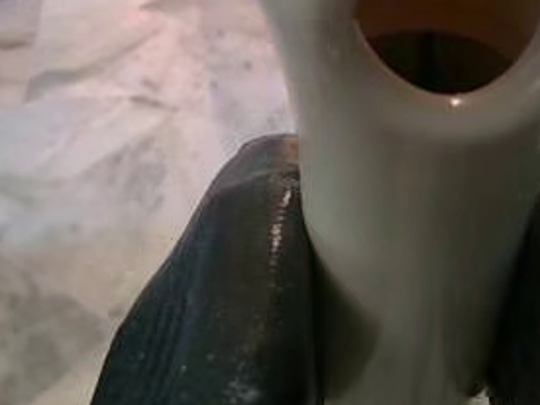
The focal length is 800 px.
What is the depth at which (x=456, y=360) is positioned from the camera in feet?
0.257

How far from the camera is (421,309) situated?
73mm

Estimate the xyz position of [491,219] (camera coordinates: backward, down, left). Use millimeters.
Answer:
(-66, 1, -18)

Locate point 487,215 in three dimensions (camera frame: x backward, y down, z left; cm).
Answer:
(-6.5, 0.1, -1.8)

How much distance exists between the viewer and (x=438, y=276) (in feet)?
0.229

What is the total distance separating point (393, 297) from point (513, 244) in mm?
12

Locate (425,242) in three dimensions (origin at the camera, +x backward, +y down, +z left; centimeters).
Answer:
(-6.7, 0.3, -1.3)

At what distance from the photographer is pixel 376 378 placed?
0.266 ft

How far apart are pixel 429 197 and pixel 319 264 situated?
0.046 feet

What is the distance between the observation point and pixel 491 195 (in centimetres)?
6.4

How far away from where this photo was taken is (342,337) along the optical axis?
7.8cm

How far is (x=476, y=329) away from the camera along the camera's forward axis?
2.95 inches

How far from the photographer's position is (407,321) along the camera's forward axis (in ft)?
0.243

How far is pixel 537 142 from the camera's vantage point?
0.062 metres

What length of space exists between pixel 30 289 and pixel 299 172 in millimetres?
1249
